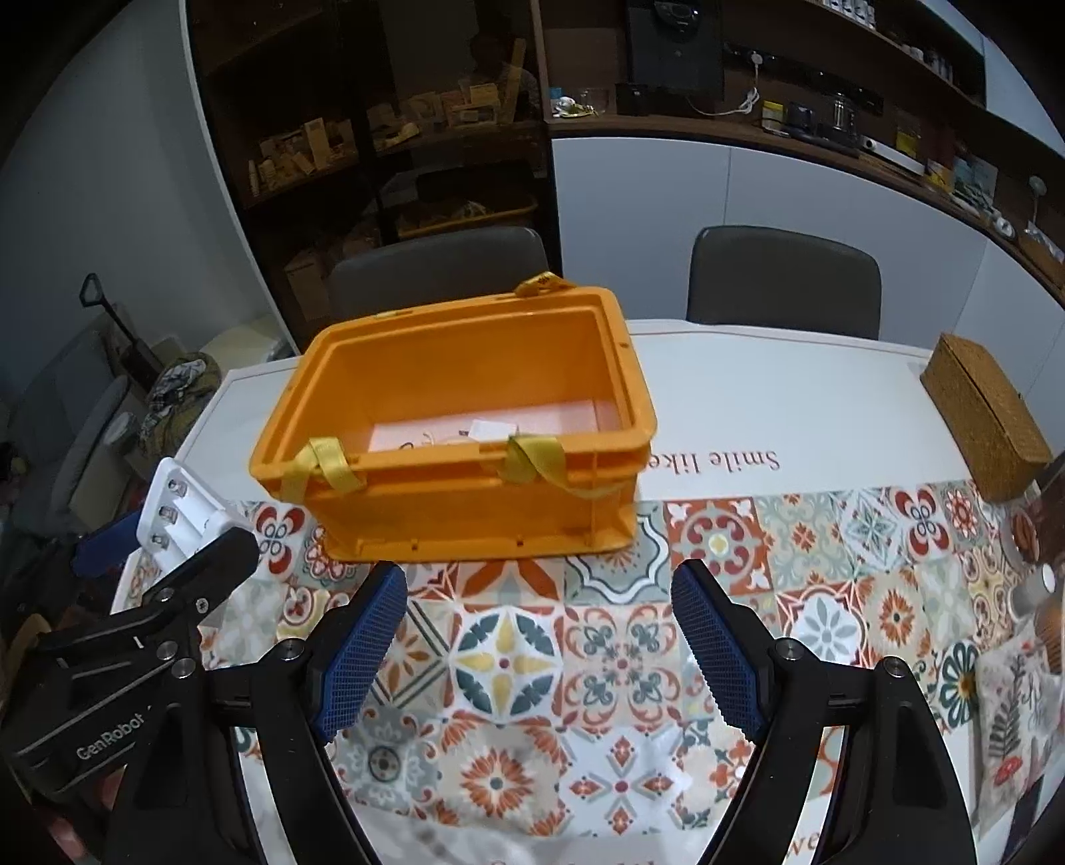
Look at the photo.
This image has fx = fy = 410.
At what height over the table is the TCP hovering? about 8.1 in
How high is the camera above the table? about 12.9 in
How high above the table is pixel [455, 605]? about 0.0 in
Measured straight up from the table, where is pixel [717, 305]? about 1.0 in
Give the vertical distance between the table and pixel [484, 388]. about 1.9 in
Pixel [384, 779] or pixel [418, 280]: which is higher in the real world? pixel [418, 280]
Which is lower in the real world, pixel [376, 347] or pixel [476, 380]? pixel [476, 380]
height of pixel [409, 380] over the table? about 2.8 in
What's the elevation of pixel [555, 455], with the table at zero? about 5.9 in
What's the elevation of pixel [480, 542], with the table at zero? about 0.7 in
